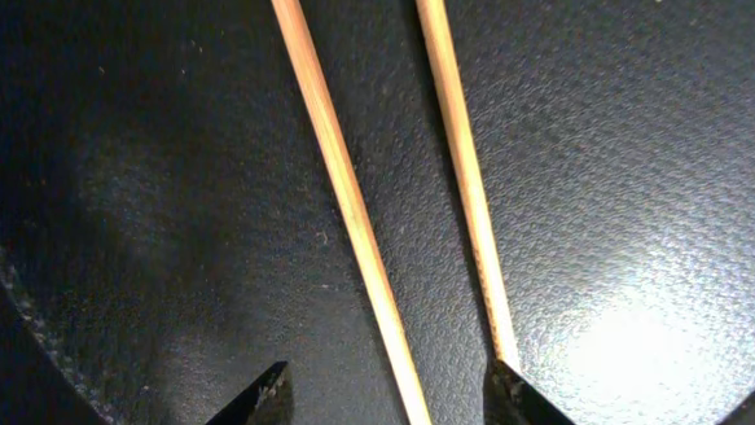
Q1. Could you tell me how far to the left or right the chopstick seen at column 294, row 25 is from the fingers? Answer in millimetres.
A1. Left by 27 millimetres.

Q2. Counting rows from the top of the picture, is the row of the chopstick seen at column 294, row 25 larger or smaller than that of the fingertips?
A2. Smaller.

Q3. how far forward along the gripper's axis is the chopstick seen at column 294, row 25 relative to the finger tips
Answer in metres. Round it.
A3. 0.06 metres.

